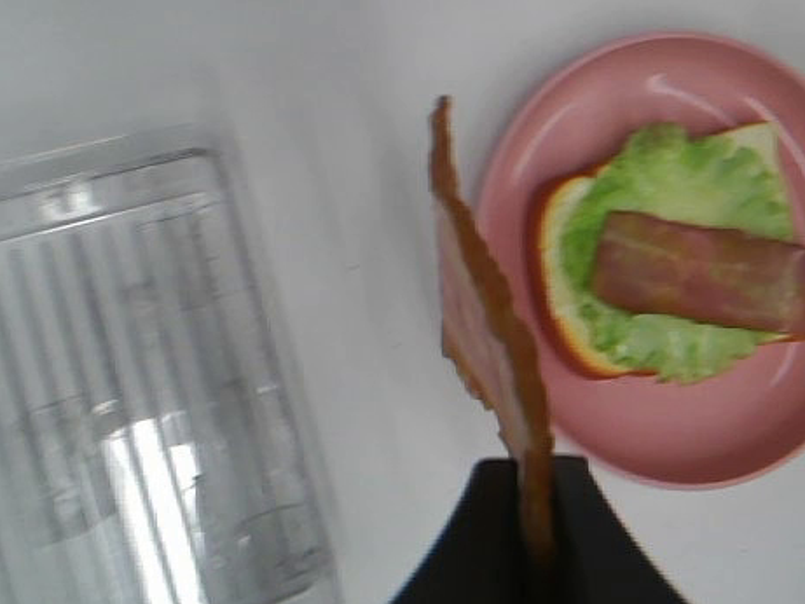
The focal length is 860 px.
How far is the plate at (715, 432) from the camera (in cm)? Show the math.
Physical size ≈ 20.6 cm
Opposite edges: (614, 42), (775, 464)
Size in the image = √((775 − 614)² + (464 − 42)²) = 452 px
Depth = focal length × physical size ÷ size in the image = 860 × 20.6 ÷ 452 = 39.2 cm
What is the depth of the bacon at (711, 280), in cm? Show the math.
Physical size ≈ 4.2 cm
Opposite edges: (704, 321), (720, 229)
Size in the image = √((720 − 704)² + (321 − 229)²) = 93 px
Depth = focal length × physical size ÷ size in the image = 860 × 4.2 ÷ 93 = 38.8 cm
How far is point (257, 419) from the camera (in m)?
0.360
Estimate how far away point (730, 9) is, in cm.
43.8
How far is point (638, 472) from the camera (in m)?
0.383
